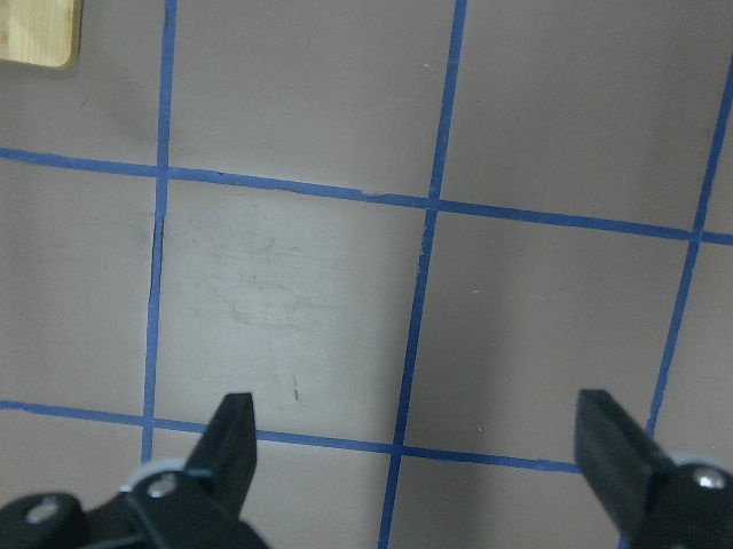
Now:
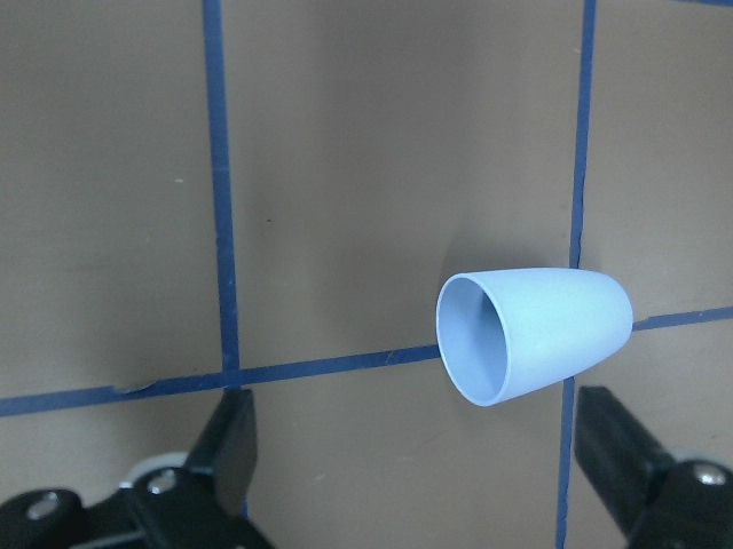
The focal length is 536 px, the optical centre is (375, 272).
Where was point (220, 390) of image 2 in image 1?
[423, 210]
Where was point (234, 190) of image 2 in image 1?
[459, 76]
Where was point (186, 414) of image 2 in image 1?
[399, 221]
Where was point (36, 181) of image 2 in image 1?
[347, 53]
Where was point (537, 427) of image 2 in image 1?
[650, 304]
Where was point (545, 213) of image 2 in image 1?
[687, 131]
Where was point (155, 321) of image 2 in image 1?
[394, 155]
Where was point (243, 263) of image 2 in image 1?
[455, 127]
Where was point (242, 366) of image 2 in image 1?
[440, 197]
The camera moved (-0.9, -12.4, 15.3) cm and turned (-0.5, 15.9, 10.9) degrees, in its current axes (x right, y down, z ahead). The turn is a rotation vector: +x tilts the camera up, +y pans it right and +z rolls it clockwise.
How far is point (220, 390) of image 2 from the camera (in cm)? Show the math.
Same point in image 1: (423, 210)
Lens distortion: small
With the camera's turn undone = (423, 210) rotated by (0.5, -15.9, -10.9) degrees = (260, 210)
Parallax in y = 210 − 390 = -180 px
Pixels from centre = 210 − 272 = -62 px
Depth = (focal length × move down − pixels from centre × move ahead) / parallax = (536 × (-12.4) − (-62) × 15.3) / (-180) = (-6646.4 − (-948.6)) / (-180) = -5697.8 / (-180) = 31.7 cm
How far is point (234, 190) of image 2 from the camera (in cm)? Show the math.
Same point in image 1: (459, 76)
Lens distortion: small
With the camera's turn undone = (459, 76) rotated by (0.5, -15.9, -10.9) degrees = (271, 71)
Parallax in y = 71 − 190 = -119 px
Pixels from centre = 71 − 272 = -201 px
Depth = (focal length × move down − pixels from centre × move ahead) / parallax = (536 × (-12.4) − (-201) × 15.3) / (-119) = (-6646.4 − (-3075.3)) / (-119) = -3571.1 / (-119) = 30.0 cm
